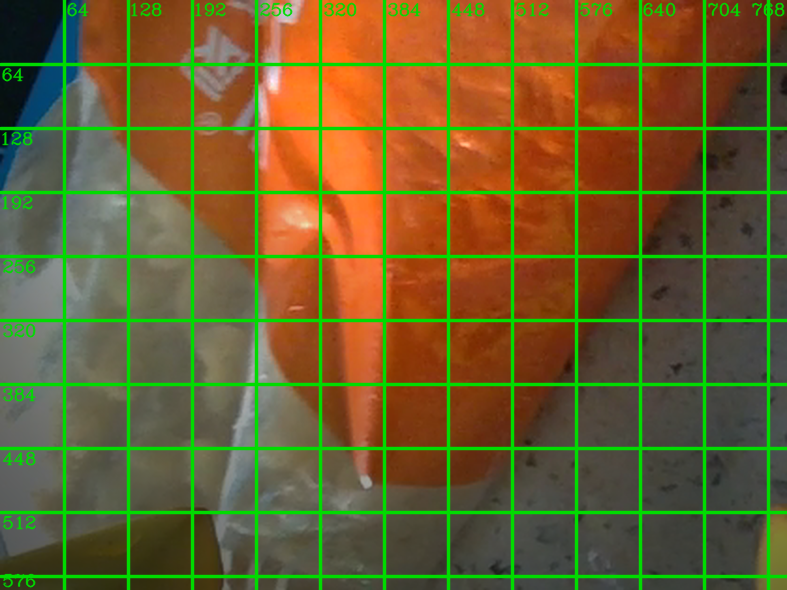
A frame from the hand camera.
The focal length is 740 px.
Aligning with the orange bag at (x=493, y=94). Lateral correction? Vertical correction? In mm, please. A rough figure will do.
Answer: right by 0, up by 53
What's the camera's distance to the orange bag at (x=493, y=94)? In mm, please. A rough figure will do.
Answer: 86
